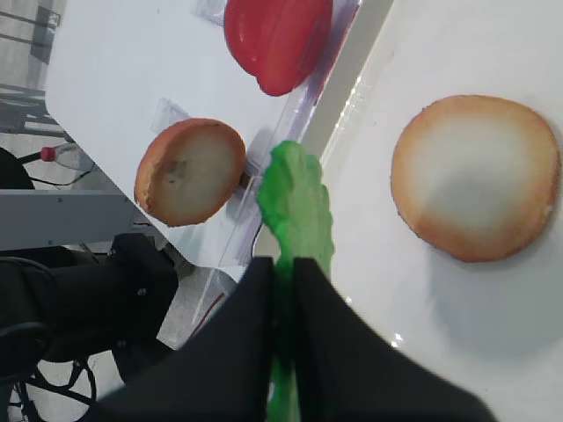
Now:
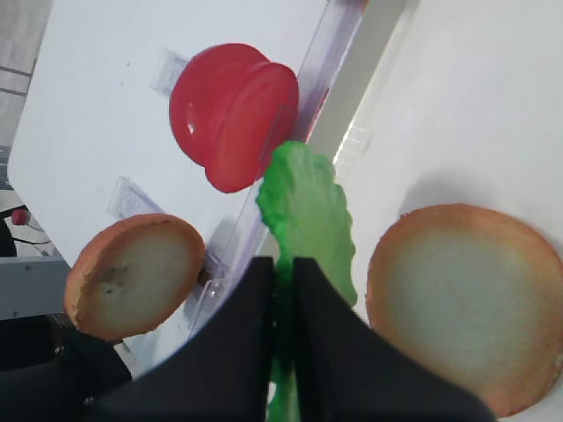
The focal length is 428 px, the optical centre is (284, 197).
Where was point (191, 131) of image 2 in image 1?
[241, 40]
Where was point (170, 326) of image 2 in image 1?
[213, 225]
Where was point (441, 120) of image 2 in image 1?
[460, 26]
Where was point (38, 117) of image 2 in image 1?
[74, 48]
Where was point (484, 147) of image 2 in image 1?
[496, 48]
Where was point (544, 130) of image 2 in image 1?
[546, 30]
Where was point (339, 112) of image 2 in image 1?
[370, 23]
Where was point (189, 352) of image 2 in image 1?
on the gripper
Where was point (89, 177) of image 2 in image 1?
[130, 100]
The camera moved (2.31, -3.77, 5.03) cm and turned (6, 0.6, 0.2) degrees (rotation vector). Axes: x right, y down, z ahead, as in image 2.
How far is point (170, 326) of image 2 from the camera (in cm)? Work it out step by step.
In image 1: (213, 225)
Lens distortion: small
With the camera's turn undone = (213, 225) rotated by (-6, -0.6, -0.2) degrees = (208, 271)
Disparity in y = 271 - 326 = -55 px
Pixels from centre = 271 - 197 = 74 px
Depth = (focal length × move down - pixels from centre × move ahead) / disparity = (428 × (-3.77) - 74 × 5.03) / (-55) = (-1613.56 - 372.22) / (-55) = -1985.78 / (-55) = 36.1 cm
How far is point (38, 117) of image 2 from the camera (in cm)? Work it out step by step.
In image 1: (74, 48)
Lens distortion: small
With the camera's turn undone = (74, 48) rotated by (-6, -0.6, -0.2) degrees = (74, 97)
Disparity in x = 74 - 38 = 36 px
Pixels from centre = 74 - 284 = -210 px
Depth = (focal length × move right - pixels from centre × move ahead) / disparity = (428 × 2.31 - (-210) × 5.03) / 36 = (988.68 - (-1056.3)) / 36 = 2044.98 / 36 = 56.8 cm
